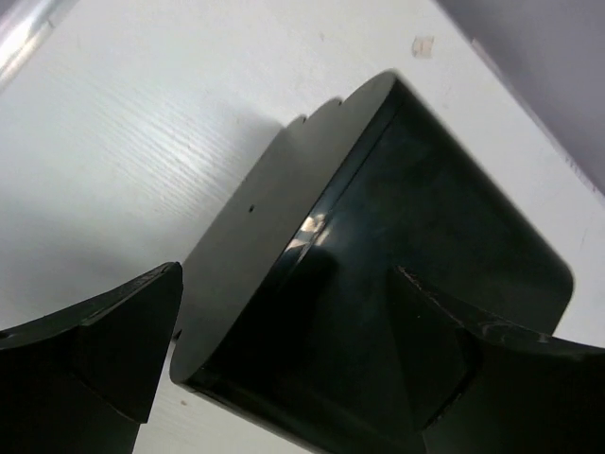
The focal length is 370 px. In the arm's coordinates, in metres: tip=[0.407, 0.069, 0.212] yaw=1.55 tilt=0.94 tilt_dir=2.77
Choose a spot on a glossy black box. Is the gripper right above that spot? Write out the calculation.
Glossy black box: at (425, 218)
Going straight down, the gripper lands at: (267, 267)
Offset right in the image ≈ 0.081 m
Offset up in the image ≈ 0.023 m
Image right, in the arm's axes = (cos(yaw), sin(yaw)) = (cos(1.55), sin(1.55)) = (0.021, 1.000)
Image up, in the arm's axes = (-sin(yaw), cos(yaw)) = (-1.000, 0.021)
Move = offset right × image right + offset up × image up = 0.081 × (0.021, 1.000) + 0.023 × (-1.000, 0.021) = (-0.021, 0.081) m
Target = tip + move = (0.407, 0.069) + (-0.021, 0.081) = (0.386, 0.150) m
Length of the move = √((-0.021)² + 0.081²) = 0.084 m
Lined up (within 0.02 m)? 0.084 ≥ 0.02, so no
